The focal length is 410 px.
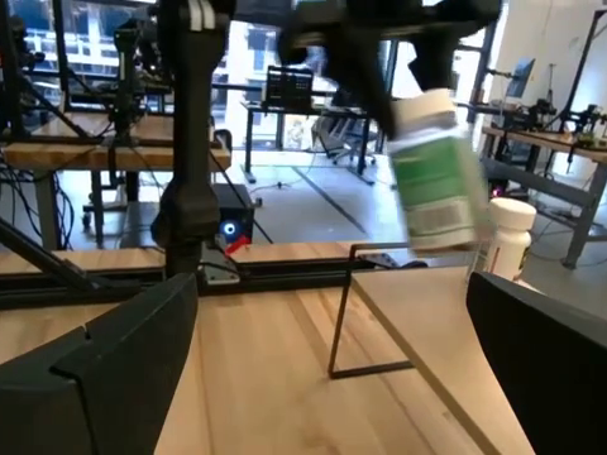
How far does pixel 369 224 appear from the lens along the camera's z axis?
333.6cm

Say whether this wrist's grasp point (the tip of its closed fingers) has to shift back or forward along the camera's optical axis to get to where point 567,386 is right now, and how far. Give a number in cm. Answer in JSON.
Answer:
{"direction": "back", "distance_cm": 3.4}

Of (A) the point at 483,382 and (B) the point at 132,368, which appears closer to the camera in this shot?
(B) the point at 132,368

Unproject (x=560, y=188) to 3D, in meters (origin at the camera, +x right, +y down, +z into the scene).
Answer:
(1.888, -0.284, 2.966)

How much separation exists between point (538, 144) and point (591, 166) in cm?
50.3

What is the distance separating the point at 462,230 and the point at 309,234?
2.745 metres

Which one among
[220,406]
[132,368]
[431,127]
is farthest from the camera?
[220,406]

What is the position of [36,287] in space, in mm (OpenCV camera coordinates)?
(-390, 87, 592)

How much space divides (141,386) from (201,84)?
51.8 centimetres

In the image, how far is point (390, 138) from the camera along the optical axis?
0.298 meters

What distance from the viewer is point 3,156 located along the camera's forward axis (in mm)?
1491

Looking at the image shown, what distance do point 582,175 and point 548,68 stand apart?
1.254 m

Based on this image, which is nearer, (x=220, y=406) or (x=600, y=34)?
(x=220, y=406)

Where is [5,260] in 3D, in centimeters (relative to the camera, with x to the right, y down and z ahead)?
(-49.6, 5.6, 67.6)

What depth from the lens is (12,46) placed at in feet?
4.764

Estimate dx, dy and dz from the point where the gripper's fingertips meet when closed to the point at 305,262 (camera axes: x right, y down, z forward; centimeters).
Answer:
(-0.7, 4.6, 64.7)

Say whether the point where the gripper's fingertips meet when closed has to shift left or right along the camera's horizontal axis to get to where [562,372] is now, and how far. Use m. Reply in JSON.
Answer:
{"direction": "right", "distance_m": 0.038}

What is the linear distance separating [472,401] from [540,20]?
185.77 inches

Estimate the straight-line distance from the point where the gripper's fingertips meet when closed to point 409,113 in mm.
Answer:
214

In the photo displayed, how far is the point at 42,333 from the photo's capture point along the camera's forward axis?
52.5 cm

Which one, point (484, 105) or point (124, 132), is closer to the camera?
point (124, 132)

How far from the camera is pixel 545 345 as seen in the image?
81 mm

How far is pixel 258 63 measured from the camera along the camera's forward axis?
441.7cm

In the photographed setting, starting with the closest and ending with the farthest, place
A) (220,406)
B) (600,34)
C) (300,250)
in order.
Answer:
(220,406) → (300,250) → (600,34)

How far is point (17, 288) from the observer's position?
586 mm

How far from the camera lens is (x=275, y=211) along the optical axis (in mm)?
3419

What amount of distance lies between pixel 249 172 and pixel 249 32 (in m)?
1.490
